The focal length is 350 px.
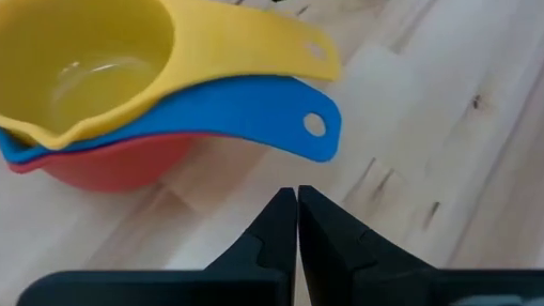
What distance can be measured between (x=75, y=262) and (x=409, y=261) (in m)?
0.143

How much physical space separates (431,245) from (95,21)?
0.188 m

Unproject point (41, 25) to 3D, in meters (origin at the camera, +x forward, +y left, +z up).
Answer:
(0.142, 0.098, 0.054)

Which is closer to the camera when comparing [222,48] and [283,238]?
[283,238]

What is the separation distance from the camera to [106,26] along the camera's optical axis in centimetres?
15.2

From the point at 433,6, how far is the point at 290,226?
0.226m

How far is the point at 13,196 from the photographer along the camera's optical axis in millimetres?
158

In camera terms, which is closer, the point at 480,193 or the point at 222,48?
the point at 222,48

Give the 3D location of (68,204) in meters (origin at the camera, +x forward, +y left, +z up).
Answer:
(0.159, 0.095, -0.024)

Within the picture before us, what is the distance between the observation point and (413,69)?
212mm

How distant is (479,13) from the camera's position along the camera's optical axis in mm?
239

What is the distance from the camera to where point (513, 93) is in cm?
21.0

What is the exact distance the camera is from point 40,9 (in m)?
0.138

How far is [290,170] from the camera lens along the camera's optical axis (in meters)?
0.176

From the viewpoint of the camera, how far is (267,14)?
146 mm

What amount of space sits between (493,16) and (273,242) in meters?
0.254

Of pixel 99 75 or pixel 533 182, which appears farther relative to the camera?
pixel 533 182

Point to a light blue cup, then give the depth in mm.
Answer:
(238, 116), 130 mm

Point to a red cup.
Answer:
(110, 164)
